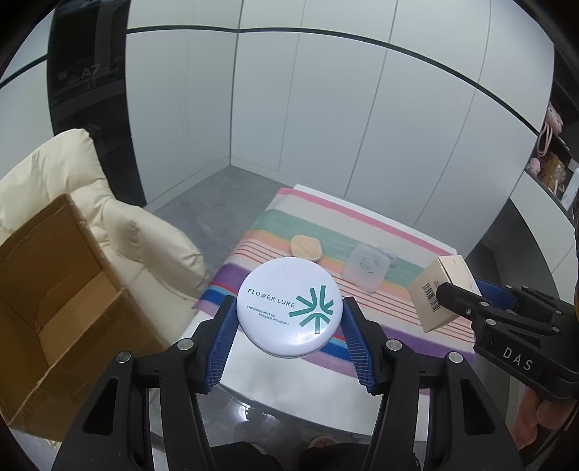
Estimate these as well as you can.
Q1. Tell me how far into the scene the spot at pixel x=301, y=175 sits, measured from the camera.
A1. 139.0 cm

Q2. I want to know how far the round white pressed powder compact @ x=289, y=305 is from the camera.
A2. 10.8 cm

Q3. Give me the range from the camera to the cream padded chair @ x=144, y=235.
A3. 35.8 cm

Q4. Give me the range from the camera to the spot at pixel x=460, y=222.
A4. 99.6 cm

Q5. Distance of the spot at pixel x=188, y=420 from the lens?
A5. 4.1 cm

